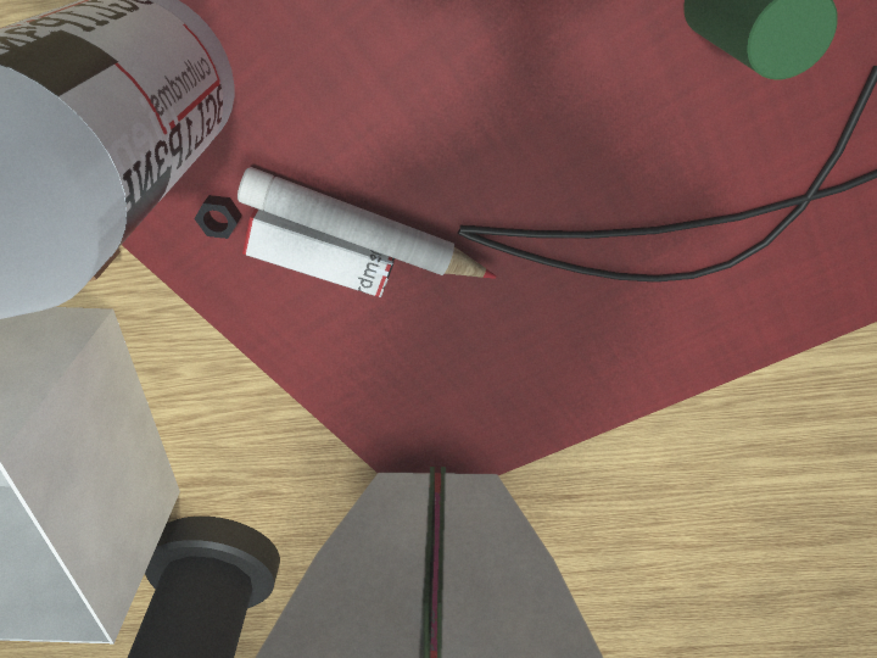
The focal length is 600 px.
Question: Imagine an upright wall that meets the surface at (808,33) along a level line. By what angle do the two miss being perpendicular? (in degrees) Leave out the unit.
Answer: 0

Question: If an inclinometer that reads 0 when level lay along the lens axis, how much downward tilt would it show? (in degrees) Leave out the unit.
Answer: 53

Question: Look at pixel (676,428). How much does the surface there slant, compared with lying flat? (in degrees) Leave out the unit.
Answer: 0

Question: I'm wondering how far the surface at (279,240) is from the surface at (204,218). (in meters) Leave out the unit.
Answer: 0.03

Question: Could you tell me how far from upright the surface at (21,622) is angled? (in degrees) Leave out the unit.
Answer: 0

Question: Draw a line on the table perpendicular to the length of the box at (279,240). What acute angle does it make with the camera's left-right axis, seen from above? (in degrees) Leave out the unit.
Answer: 70

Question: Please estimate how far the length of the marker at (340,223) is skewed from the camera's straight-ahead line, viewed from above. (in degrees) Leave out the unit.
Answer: 69

